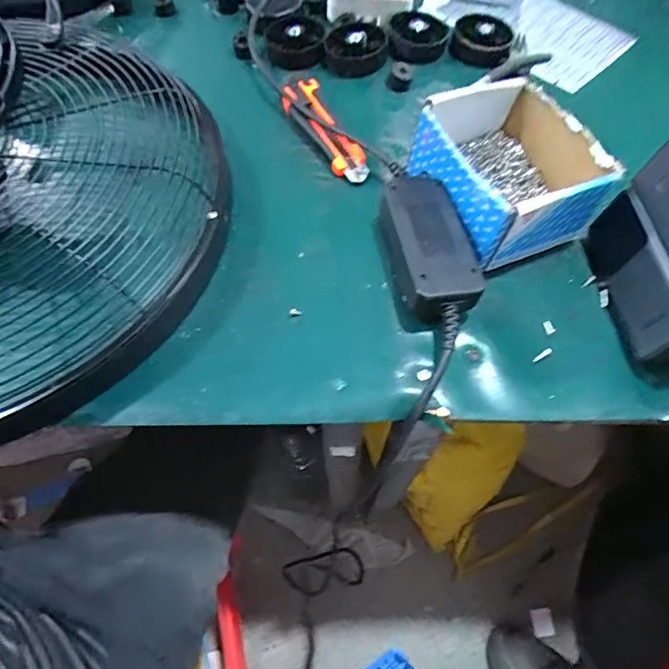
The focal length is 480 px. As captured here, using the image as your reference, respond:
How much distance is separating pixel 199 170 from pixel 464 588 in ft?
2.972

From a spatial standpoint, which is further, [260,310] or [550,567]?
[550,567]

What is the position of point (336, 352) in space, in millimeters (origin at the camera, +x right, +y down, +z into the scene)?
(1, 14, 363)

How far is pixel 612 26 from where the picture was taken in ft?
1.852

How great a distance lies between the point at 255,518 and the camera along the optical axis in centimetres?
97.0

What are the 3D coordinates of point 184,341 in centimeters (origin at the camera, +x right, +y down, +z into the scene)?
(-11.5, 0.6, 36.7)

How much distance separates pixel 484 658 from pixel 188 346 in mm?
885

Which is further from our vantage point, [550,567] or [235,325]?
[550,567]

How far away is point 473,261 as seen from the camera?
1.153 feet

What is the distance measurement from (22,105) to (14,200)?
77 mm

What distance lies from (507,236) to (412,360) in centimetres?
11.6

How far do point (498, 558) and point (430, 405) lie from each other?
78.1 cm

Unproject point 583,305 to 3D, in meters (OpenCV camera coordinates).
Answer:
(0.198, -0.023, 0.379)

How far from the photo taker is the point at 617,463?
0.965 m

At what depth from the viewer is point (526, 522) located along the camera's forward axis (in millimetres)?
969

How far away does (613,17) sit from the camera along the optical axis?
56.8 centimetres

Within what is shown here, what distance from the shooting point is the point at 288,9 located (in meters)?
0.534

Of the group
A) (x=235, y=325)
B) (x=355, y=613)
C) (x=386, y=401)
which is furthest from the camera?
(x=355, y=613)

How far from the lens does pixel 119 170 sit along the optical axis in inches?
14.38

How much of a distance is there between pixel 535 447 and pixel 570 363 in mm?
709

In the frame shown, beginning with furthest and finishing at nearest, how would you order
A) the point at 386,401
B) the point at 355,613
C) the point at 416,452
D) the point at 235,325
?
1. the point at 355,613
2. the point at 416,452
3. the point at 235,325
4. the point at 386,401

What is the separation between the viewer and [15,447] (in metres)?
0.997
